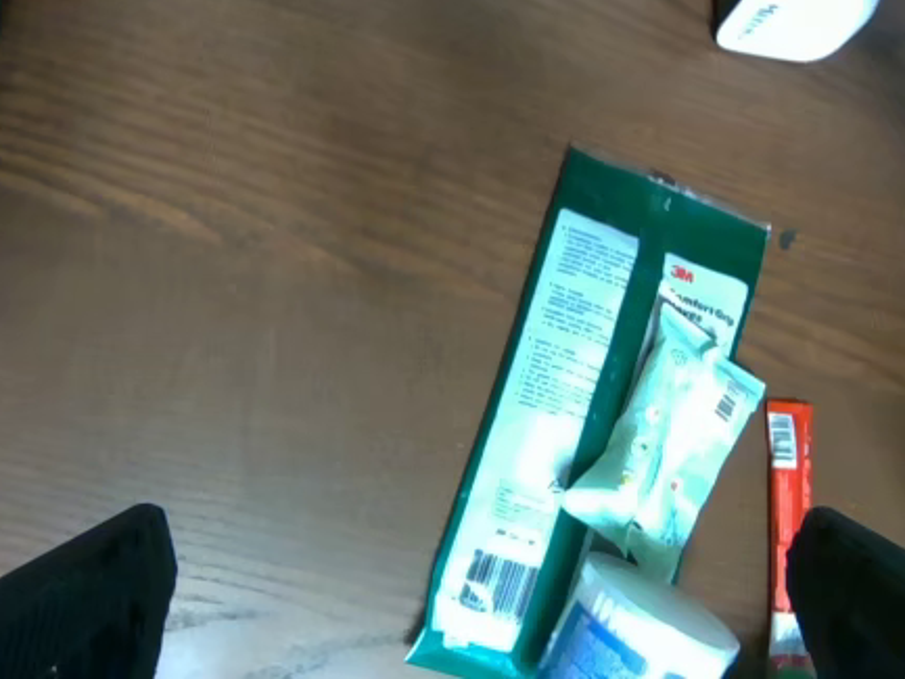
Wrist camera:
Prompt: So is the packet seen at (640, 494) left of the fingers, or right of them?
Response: right

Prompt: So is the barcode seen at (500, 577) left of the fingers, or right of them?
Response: right

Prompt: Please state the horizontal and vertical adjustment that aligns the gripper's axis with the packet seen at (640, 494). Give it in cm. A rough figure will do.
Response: 9 centimeters right, 17 centimeters down

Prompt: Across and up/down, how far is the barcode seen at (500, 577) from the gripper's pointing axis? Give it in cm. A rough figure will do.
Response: 1 centimeter to the right, then 22 centimeters down

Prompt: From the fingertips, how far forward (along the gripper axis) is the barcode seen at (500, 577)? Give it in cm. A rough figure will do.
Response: 19 centimeters

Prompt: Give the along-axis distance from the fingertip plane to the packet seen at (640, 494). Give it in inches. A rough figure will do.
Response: 8 inches

